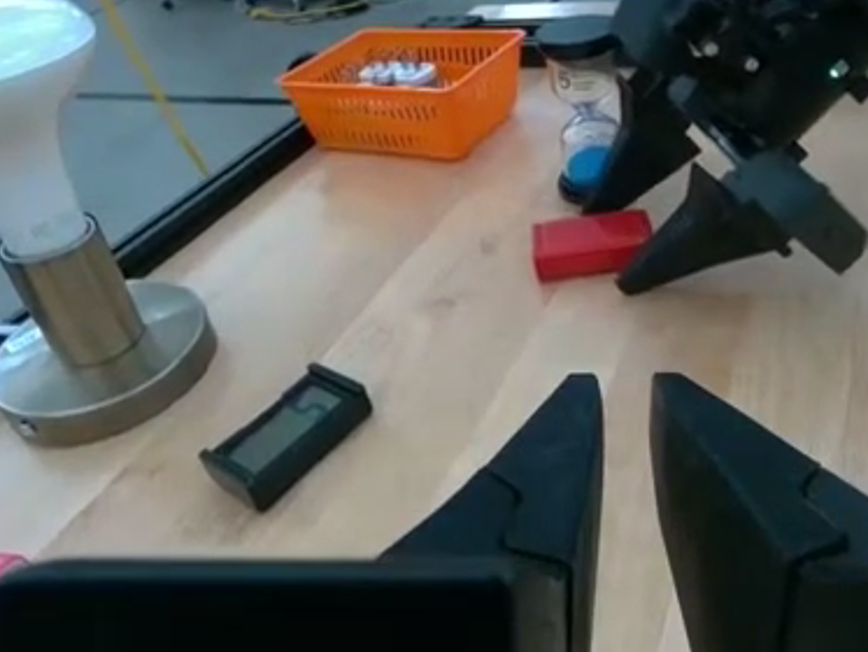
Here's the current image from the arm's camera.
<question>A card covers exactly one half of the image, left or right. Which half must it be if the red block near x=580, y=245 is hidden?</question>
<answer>Right.</answer>
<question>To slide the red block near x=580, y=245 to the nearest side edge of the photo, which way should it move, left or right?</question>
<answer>Right.</answer>
